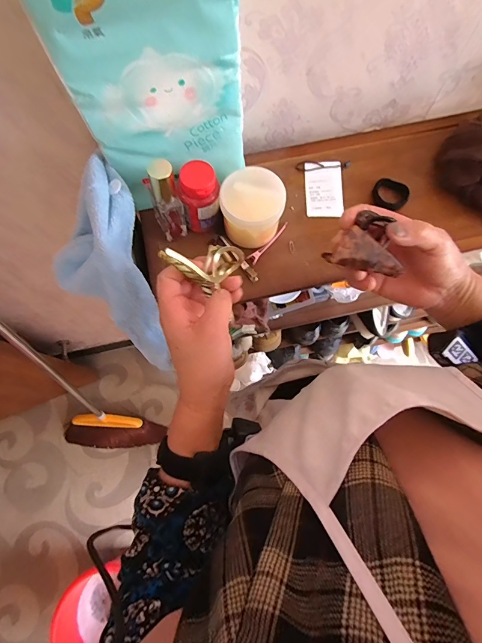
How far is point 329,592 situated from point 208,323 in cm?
20.3

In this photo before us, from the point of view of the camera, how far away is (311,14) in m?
0.384

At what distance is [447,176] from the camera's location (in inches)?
18.62

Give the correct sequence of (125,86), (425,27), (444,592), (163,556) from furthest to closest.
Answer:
(425,27) → (125,86) → (163,556) → (444,592)

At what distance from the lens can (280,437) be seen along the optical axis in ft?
0.905

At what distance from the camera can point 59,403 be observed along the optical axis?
1.315 metres

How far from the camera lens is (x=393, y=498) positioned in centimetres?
17.5

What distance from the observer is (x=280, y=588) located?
15.7 centimetres

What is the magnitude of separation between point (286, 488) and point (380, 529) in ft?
0.223

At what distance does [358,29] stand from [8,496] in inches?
64.42

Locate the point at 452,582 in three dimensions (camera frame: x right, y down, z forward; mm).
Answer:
(91, 113, 146)

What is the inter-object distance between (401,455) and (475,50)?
57.0cm

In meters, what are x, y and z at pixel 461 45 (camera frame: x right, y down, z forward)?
(0.297, -0.371, 0.455)

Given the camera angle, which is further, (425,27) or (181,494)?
(425,27)

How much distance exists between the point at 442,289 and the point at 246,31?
1.186ft

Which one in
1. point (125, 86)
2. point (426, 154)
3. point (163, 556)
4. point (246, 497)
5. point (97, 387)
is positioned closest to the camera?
point (246, 497)

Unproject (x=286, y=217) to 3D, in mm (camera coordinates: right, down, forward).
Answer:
(66, -149, 484)

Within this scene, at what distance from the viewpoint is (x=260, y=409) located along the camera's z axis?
0.468m

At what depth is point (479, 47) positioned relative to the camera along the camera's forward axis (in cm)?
46.8

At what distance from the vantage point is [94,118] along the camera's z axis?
34.8cm

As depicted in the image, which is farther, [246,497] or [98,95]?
[98,95]

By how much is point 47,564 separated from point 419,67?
1.678 metres

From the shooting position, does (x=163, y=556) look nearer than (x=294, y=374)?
Yes
